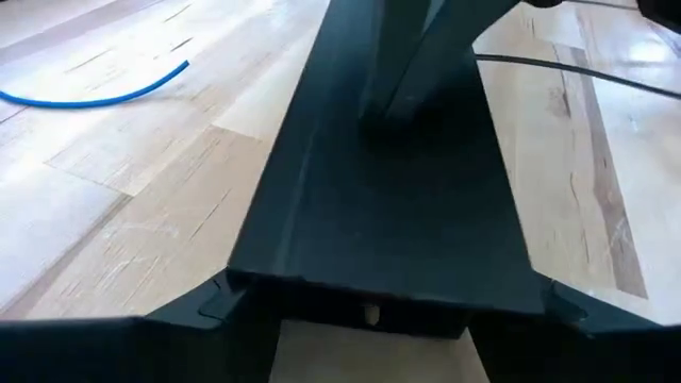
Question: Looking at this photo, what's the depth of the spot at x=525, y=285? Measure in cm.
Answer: around 7.0 cm

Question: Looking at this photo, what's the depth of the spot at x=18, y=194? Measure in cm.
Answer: around 12.1 cm

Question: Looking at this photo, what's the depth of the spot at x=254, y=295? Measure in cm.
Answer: around 7.1 cm

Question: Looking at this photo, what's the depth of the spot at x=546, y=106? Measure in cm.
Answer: around 18.3 cm

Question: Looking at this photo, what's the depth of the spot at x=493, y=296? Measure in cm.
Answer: around 6.8 cm

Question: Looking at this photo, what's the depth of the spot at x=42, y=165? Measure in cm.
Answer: around 13.0 cm

